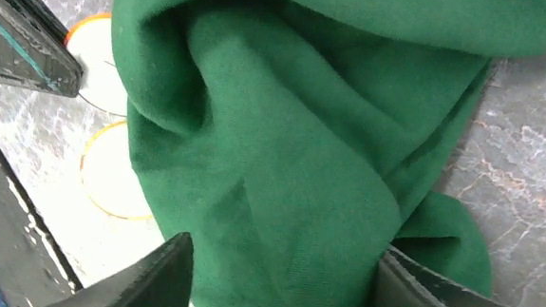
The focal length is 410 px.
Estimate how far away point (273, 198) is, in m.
0.122
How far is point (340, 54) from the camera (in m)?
0.161
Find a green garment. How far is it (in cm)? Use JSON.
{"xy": [305, 67], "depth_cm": 14.0}
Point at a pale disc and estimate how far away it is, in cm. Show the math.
Position in the image: (89, 47)
Endpoints: (85, 19), (104, 110)
Span in the image = √((104 - 85)² + (110 - 19)²) = 93 px
Real span ≈ 3.5 cm
Depth = focal length · real span / span in the image = 410 · 3.5 / 93 = 15.4 cm
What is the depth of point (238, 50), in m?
0.131
